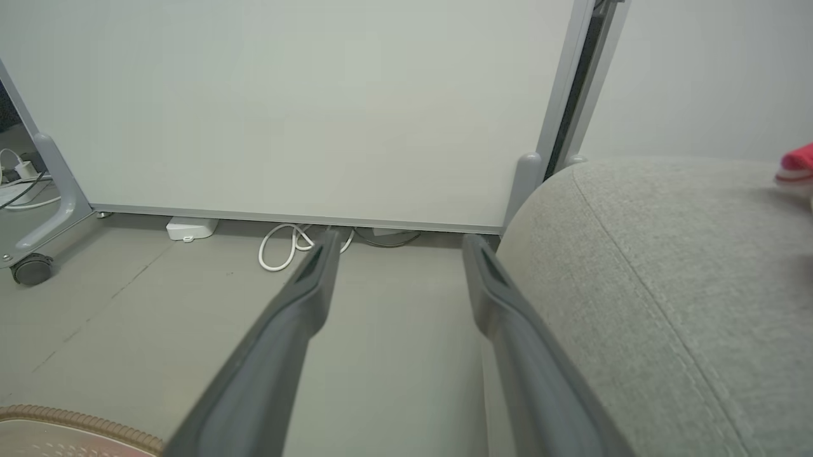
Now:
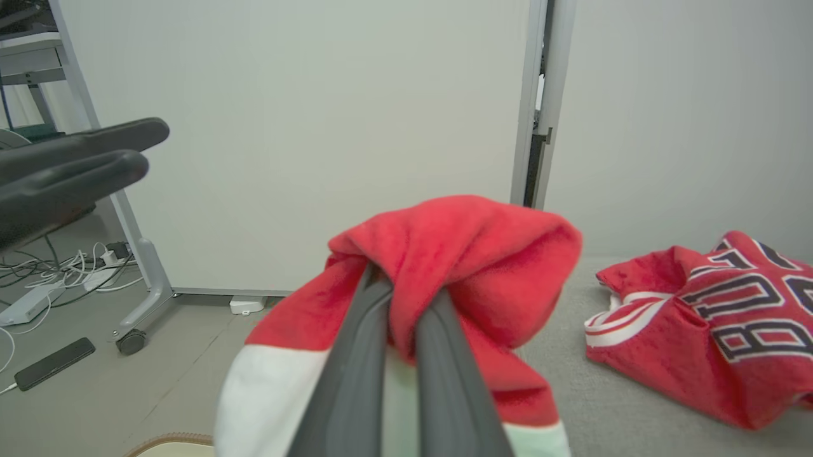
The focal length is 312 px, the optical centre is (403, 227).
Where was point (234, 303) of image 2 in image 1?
[172, 226]
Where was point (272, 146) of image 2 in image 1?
out of view
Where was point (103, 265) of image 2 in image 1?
[17, 179]
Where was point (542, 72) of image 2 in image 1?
out of view
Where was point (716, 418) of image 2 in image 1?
out of view
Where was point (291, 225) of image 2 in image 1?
[237, 115]
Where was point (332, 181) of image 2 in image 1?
[293, 45]
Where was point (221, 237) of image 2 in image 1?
[141, 132]
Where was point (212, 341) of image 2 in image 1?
[140, 272]
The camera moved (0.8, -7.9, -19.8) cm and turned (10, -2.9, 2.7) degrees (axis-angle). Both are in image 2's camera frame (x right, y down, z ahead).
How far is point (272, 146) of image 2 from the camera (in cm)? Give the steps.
In image 1: out of view, so can't triangulate
Estimated depth ≈ 70.1 cm
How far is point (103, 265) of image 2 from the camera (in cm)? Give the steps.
In image 1: (17, 179)
Lens distortion: too large to triangulate
Estimated depth ≈ 115.8 cm
